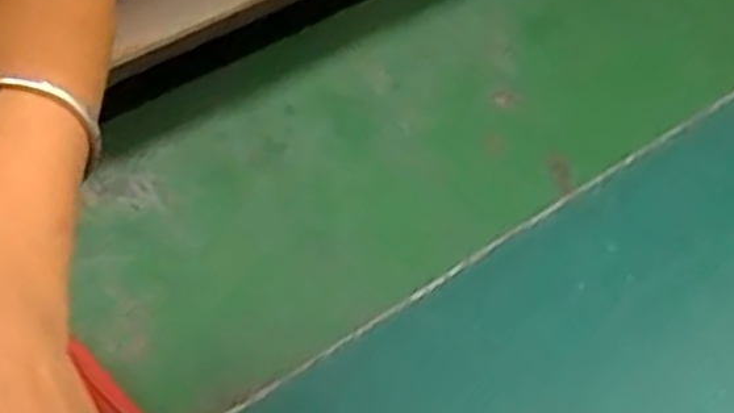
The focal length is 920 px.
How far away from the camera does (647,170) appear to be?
331mm

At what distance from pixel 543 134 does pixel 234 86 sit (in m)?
0.406

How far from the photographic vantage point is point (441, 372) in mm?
286

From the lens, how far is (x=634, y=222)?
12.64 inches

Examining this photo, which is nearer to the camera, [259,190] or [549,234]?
[549,234]

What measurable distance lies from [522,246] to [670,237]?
50 mm

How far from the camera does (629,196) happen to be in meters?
0.326

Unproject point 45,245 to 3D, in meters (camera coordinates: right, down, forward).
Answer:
(-0.095, 0.011, 0.269)

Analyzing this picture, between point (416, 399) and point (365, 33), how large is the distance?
1.025 meters

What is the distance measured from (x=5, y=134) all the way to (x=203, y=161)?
0.879 metres

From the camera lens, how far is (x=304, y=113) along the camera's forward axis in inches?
47.31

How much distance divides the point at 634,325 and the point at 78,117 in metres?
0.196

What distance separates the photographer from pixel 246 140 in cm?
117.8

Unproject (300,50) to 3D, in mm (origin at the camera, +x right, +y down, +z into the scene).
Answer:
(-91, -214, 1248)

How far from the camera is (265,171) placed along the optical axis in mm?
1165

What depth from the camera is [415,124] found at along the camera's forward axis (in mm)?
1207

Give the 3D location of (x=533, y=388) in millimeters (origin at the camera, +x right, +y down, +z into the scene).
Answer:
(49, 54, 287)

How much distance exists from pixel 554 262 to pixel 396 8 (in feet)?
3.312

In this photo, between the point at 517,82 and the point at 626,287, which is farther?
the point at 517,82

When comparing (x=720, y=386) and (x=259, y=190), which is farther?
(x=259, y=190)

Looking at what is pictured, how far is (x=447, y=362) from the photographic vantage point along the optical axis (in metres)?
0.288
